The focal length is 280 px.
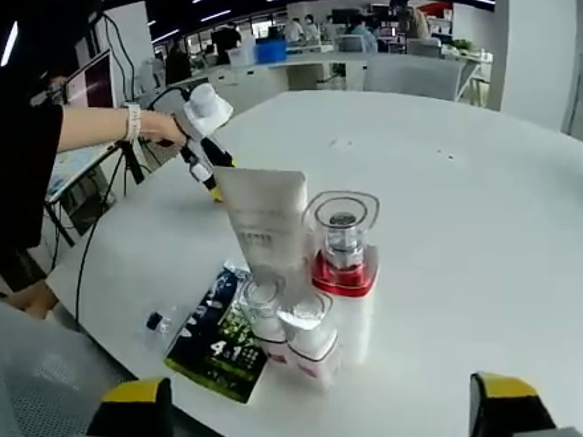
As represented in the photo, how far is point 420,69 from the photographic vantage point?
99.3 centimetres

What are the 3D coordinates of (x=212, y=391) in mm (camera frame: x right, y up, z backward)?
(-81, -162, -224)

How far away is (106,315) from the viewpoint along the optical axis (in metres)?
0.322

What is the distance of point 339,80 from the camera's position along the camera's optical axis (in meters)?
3.285

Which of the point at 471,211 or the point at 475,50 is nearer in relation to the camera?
the point at 471,211

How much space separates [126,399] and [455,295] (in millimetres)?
309

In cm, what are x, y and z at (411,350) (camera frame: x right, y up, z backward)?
(11.3, -12.4, -22.5)

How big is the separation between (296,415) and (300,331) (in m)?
0.113

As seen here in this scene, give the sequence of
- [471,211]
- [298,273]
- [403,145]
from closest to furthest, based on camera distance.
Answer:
[298,273] → [471,211] → [403,145]

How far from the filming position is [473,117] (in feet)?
2.400

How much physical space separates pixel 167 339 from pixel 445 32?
5248mm

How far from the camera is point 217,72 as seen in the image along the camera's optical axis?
9.028 ft

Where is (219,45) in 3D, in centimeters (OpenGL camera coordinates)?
(-112.0, 258.7, -347.8)

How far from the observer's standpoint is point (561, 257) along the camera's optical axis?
0.861ft

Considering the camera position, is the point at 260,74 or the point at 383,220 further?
the point at 260,74

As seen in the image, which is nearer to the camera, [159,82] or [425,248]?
[425,248]

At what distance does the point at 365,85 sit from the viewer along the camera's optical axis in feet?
3.781

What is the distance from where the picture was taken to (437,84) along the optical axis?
95.0cm

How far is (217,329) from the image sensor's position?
0.280 m

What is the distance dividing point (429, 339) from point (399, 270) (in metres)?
0.096

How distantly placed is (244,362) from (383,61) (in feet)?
4.290

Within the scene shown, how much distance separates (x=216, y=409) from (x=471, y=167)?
23.01 inches

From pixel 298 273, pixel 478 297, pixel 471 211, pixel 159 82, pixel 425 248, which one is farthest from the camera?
pixel 159 82
